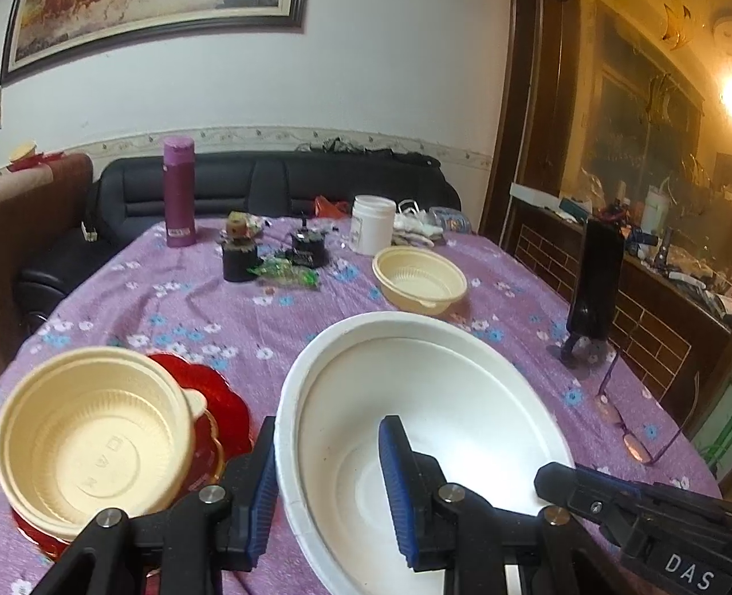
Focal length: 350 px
Looking through the camera, the spot at pixel (534, 67) is about 1.4 m away.
The depth of the large white foam bowl at (428, 424) is 0.2 m.
Seen from the camera, the cream plastic bowl at (93, 447) lies at a depth of 0.2 m.
Straight-line distance, the cream plastic bowl at (93, 447) to the spot at pixel (584, 113): 2.0 m.
The picture puts the spot at pixel (239, 244) at a depth of 0.5 m.
By my estimate, the spot at pixel (264, 122) is 1.6 m from the camera.
Of the two, the spot at pixel (311, 419) and the spot at pixel (584, 113), the one nearest the camera is the spot at pixel (311, 419).
Measured point to point, the large white foam bowl at (428, 424) and the spot at pixel (239, 244) are 0.4 m apart.
